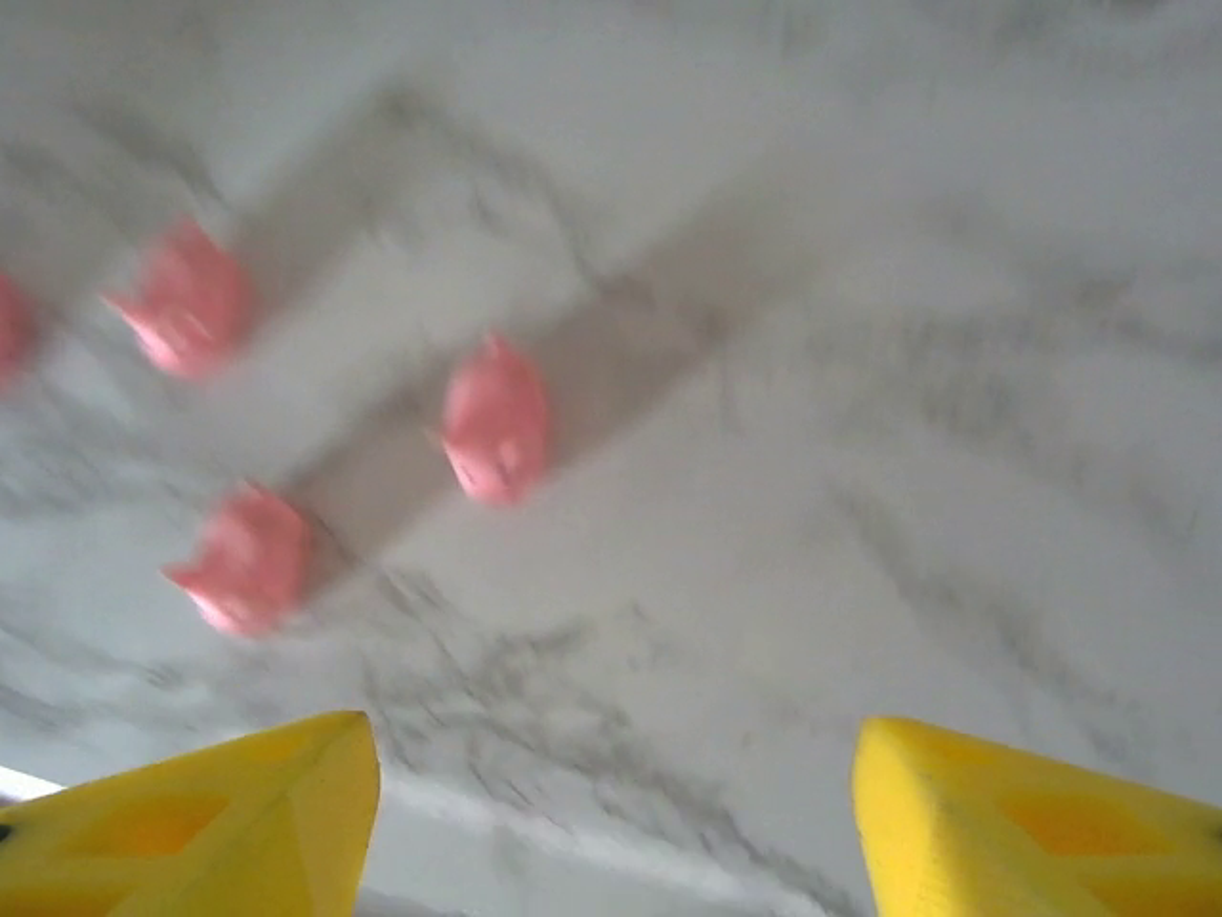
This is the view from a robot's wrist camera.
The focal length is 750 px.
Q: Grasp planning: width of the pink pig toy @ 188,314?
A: Looks like 4.2 cm.
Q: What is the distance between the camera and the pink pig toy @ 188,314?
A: Close to 24.3 cm.
